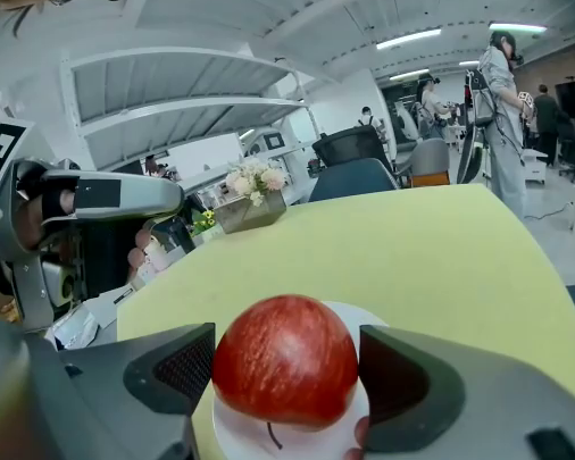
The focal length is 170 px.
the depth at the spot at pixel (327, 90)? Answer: 4376mm
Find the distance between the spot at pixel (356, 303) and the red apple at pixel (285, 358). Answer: 129mm
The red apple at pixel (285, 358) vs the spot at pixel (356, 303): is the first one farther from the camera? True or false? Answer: false
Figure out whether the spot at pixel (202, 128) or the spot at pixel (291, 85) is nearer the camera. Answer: the spot at pixel (202, 128)
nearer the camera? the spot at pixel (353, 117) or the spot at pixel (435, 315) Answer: the spot at pixel (435, 315)
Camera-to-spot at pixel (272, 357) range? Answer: 56mm
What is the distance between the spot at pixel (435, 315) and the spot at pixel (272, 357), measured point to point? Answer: 152mm
